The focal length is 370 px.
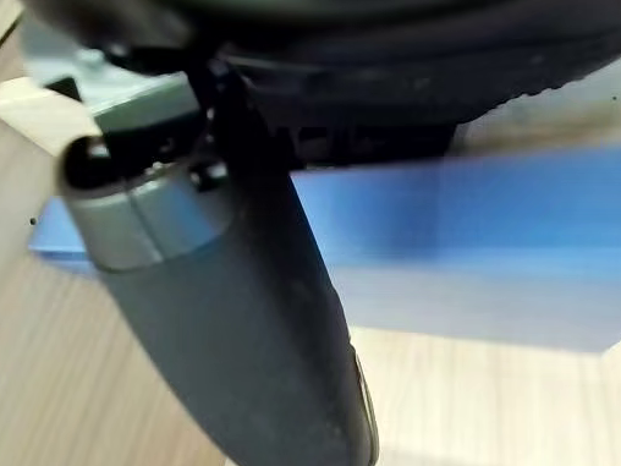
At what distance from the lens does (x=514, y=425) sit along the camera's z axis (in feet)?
1.038

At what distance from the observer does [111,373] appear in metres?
0.278

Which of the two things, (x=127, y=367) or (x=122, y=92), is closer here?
(x=122, y=92)

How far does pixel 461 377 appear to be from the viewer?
34.3cm

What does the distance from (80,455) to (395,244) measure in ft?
0.874

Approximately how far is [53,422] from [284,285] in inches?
10.31

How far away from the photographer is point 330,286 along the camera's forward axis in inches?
2.97

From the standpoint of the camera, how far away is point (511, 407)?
32.1cm

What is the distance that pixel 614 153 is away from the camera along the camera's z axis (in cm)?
9.5

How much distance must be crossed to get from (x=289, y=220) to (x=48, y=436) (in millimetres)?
268

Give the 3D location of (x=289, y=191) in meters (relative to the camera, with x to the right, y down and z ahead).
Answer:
(-0.004, -0.008, 0.065)

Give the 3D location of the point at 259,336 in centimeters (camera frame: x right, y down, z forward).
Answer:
(-0.8, 1.7, 6.3)

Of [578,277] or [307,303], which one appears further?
[578,277]

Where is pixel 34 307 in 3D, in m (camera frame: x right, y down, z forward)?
(-0.160, 0.043, 0.227)

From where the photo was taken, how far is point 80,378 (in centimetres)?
25.6

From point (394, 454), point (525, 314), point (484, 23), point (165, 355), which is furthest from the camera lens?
point (394, 454)

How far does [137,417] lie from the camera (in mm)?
301

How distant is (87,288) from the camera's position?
0.841ft

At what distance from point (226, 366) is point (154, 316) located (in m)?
0.015

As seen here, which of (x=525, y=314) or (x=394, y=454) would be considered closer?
(x=525, y=314)

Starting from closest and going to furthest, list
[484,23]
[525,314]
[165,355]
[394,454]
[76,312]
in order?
[484,23], [165,355], [525,314], [76,312], [394,454]

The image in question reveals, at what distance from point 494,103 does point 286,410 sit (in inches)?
2.68

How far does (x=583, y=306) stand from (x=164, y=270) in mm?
179
